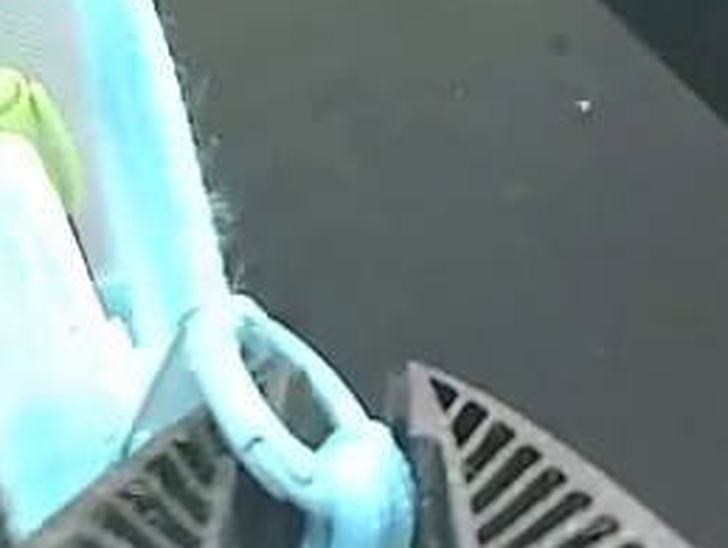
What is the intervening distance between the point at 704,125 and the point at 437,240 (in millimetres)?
142

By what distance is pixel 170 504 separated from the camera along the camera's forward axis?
4.40 inches

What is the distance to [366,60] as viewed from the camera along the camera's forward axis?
18.16 inches

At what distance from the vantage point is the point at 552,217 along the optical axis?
0.444 meters

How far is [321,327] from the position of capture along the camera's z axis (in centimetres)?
39.0

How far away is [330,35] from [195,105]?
6.6 centimetres

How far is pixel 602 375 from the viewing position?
0.411 metres

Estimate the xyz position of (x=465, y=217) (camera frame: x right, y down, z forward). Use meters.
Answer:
(0.035, -0.019, 0.432)

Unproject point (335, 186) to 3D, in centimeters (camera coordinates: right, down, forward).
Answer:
(-0.9, -2.9, 42.3)

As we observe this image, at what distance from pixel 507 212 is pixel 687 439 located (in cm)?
9.7

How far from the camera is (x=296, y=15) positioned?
46.4 cm

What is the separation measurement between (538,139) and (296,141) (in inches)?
3.71

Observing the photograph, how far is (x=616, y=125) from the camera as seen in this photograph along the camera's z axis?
48.2 centimetres

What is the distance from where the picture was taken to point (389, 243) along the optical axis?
41.6 centimetres

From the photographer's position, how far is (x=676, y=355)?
425 mm

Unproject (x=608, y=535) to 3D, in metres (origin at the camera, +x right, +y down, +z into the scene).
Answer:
(0.020, 0.021, 0.105)

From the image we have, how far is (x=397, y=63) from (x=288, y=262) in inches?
4.14

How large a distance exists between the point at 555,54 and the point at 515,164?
0.218 feet
